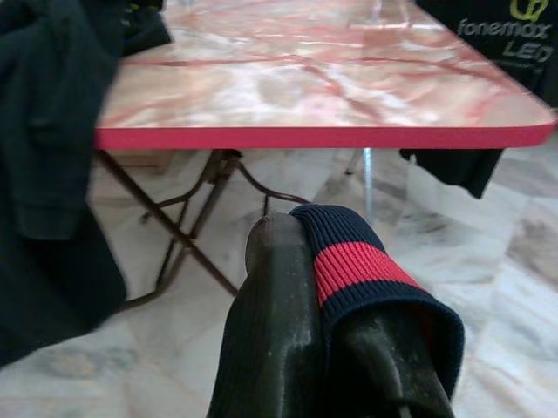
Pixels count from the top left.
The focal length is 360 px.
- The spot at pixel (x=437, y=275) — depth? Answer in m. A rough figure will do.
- It's roughly 1.02 m from the lens.
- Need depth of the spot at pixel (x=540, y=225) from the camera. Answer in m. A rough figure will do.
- Somewhere near 1.17 m.
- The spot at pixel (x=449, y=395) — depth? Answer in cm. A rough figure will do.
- Maybe 7 cm.
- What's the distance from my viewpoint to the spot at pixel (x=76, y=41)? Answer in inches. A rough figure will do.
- The depth is 11 in.
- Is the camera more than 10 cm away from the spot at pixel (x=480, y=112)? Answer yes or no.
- yes
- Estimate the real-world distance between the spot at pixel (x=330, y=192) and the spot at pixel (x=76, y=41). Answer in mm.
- approx 1059 mm
